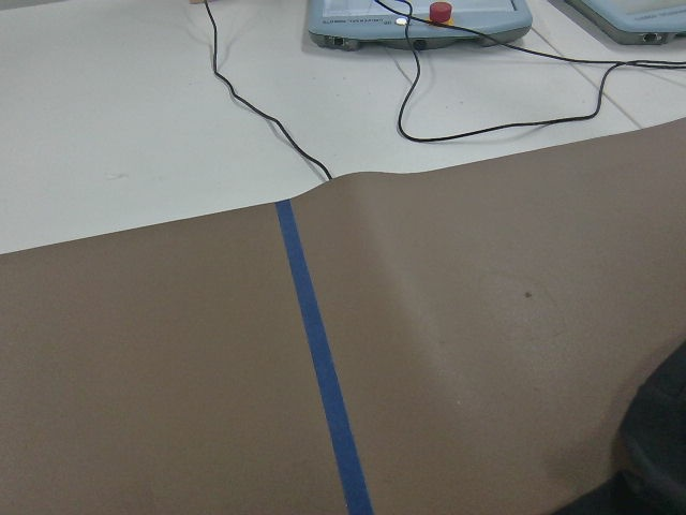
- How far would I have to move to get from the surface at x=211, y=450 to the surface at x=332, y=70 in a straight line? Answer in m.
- 0.536 metres
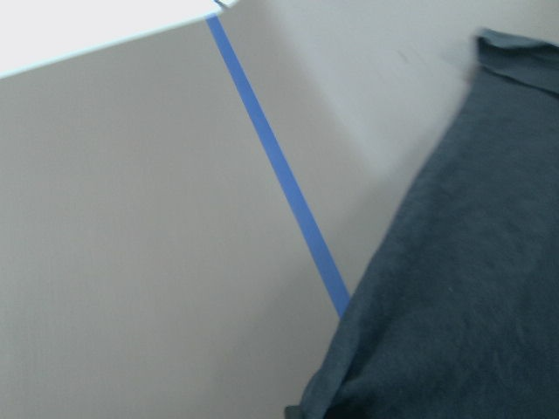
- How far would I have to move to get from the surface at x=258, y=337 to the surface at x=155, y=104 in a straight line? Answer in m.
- 0.190 metres
